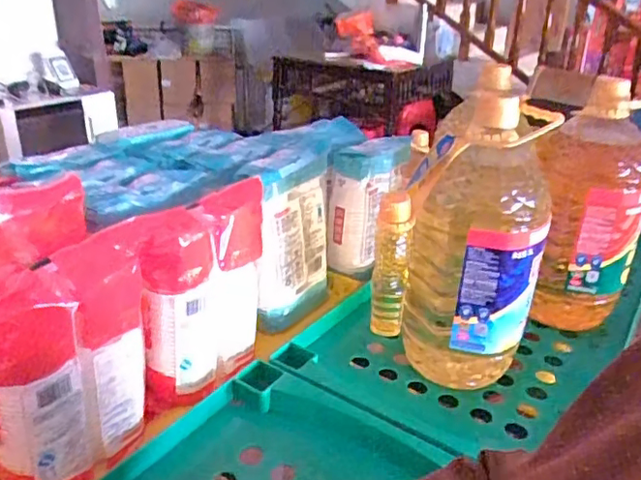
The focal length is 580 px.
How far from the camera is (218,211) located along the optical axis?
2.100 ft

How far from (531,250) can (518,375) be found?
0.213 m

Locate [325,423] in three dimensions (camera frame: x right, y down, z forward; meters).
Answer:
(0.006, 0.198, 0.623)

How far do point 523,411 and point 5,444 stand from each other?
54.3cm

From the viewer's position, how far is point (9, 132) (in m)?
2.417

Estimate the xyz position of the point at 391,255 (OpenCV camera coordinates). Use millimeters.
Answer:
(78, 16, 632)

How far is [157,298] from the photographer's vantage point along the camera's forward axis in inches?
24.08

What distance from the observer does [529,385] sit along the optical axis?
71.8 centimetres

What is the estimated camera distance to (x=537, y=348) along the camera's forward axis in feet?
2.593

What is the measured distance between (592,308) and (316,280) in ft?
1.292

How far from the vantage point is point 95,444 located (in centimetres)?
56.9

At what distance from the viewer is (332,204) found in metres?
0.887

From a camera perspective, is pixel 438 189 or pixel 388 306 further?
pixel 388 306

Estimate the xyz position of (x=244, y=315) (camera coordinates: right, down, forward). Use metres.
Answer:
(-0.095, 0.093, 0.719)

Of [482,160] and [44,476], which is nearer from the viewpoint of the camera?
[44,476]

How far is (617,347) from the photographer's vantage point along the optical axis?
811 millimetres

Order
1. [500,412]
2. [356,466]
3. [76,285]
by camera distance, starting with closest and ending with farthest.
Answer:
[76,285] → [356,466] → [500,412]

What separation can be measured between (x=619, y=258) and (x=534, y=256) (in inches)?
8.84

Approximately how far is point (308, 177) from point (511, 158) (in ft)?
0.901

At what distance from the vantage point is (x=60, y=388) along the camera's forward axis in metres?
0.509

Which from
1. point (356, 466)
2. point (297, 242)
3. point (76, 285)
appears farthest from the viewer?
point (297, 242)

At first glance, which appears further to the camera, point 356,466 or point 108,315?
point 356,466

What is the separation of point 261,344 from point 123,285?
0.866ft
